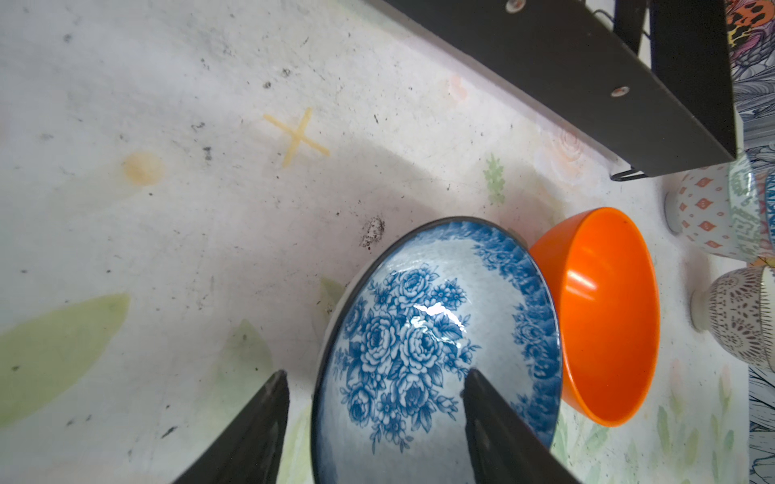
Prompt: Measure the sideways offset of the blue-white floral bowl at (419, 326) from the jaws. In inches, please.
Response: Right 0.8 in.

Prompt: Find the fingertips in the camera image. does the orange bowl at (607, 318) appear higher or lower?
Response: Higher.

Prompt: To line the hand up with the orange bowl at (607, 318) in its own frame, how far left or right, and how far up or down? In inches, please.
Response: Right 6.3 in, then down 1.8 in.

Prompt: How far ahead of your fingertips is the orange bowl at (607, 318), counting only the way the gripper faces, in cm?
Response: ~8.2 cm.

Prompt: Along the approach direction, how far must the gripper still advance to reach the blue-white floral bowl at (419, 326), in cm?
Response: ~4.6 cm.

